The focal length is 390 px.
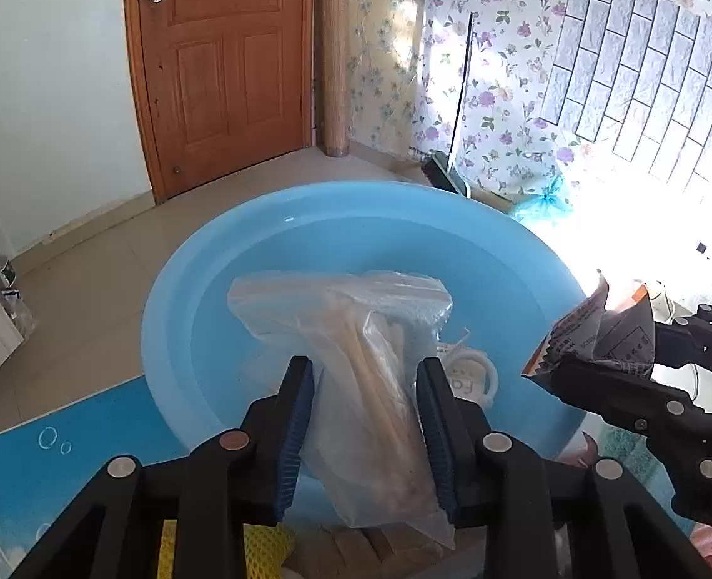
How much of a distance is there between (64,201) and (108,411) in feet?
4.510

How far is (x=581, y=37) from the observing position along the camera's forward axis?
879 mm

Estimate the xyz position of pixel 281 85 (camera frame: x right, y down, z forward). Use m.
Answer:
(-0.357, -0.953, 1.604)

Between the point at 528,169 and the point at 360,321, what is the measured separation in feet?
4.608

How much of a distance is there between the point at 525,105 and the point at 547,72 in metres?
0.156

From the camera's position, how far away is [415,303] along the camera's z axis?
129mm

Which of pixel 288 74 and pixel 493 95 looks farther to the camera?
pixel 288 74

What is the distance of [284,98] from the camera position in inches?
65.33

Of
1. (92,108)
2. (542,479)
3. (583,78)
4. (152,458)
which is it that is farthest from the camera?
(92,108)

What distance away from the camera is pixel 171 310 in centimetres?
19.3

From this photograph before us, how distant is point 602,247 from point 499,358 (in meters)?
1.248

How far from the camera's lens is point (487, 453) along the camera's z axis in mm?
73

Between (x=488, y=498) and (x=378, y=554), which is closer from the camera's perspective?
(x=488, y=498)

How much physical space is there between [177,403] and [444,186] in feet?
4.424

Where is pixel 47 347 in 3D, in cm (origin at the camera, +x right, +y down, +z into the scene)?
(-95.1, 19.4, 89.5)

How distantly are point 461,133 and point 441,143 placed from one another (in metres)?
0.113

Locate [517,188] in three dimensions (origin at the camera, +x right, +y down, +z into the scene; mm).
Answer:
(620, -383, 1346)

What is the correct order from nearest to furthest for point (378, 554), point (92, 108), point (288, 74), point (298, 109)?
point (378, 554) < point (92, 108) < point (288, 74) < point (298, 109)

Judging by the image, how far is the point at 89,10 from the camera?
80.5 cm

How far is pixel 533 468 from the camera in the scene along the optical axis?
2.64 inches

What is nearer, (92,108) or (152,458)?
(152,458)

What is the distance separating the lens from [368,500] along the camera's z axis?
4.04 inches

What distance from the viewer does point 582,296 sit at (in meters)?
0.201
